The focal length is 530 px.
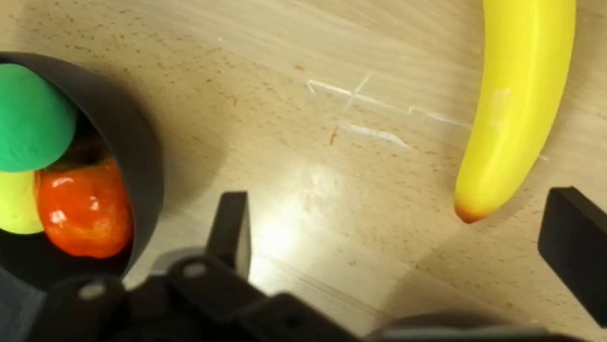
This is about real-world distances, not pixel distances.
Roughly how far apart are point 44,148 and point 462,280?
26.1cm

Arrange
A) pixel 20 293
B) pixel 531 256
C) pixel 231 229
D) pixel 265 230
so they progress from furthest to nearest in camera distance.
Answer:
pixel 20 293, pixel 265 230, pixel 531 256, pixel 231 229

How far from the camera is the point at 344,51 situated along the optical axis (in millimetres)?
305

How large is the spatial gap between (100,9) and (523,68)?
0.279m

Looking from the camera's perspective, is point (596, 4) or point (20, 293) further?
point (20, 293)

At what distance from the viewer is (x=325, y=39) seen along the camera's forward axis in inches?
12.11

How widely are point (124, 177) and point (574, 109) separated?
24.9 cm

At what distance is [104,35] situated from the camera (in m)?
0.376

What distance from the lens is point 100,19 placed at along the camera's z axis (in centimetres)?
37.3

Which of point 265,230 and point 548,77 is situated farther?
point 265,230

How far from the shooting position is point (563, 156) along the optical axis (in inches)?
10.80

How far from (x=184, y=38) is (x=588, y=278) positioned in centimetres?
28.6

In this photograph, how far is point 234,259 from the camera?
0.395 ft

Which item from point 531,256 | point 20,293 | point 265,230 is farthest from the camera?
point 20,293

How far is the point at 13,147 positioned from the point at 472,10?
0.261 m

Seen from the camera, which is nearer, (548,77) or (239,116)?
(548,77)

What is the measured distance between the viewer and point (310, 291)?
371 mm

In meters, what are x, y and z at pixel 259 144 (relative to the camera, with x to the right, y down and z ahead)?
(-0.029, -0.017, 0.350)

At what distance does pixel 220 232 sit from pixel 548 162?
0.212 meters

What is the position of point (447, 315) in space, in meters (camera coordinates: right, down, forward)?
(0.091, 0.092, 0.330)

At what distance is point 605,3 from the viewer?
246mm

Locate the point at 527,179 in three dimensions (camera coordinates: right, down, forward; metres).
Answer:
(0.122, 0.005, 0.286)

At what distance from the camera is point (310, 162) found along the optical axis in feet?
1.108
